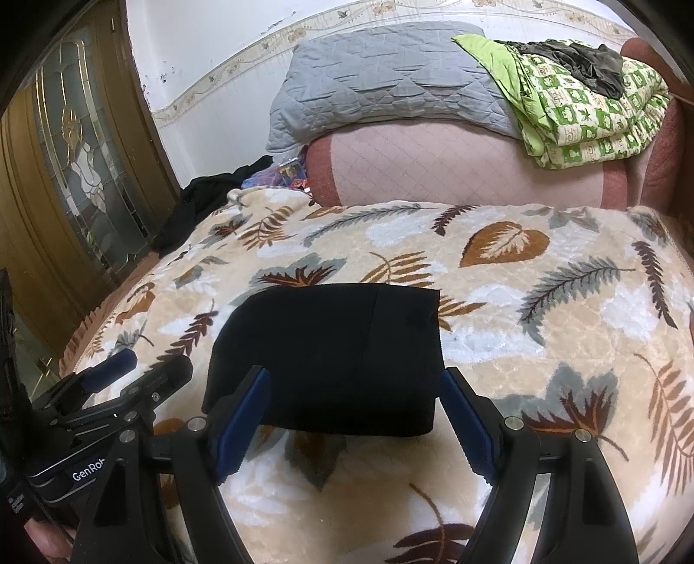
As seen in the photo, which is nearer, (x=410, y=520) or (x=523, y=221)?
(x=410, y=520)

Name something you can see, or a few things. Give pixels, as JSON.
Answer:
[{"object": "wooden glass-panelled door", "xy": [78, 173]}]

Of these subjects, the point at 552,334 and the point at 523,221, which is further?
the point at 523,221

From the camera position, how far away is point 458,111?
40.0cm

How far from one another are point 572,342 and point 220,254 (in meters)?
0.570

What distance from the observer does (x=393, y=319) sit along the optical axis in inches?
8.77

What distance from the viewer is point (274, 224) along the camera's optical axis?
21.95 inches

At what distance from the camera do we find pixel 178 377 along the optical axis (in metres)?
0.128

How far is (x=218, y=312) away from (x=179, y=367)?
0.817 feet

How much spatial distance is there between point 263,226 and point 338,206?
0.591 feet

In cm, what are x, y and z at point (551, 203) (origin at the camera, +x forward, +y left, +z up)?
(41.1, -40.4, 19.5)

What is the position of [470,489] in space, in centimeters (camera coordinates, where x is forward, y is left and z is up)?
(14.6, -8.6, -14.1)

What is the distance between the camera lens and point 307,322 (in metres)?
0.244

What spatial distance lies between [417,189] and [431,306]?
0.387m

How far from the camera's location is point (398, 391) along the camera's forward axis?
19.5 centimetres

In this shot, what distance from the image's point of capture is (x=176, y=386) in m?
0.125

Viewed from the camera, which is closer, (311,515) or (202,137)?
(311,515)

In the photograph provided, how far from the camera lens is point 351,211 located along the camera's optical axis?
1.739ft
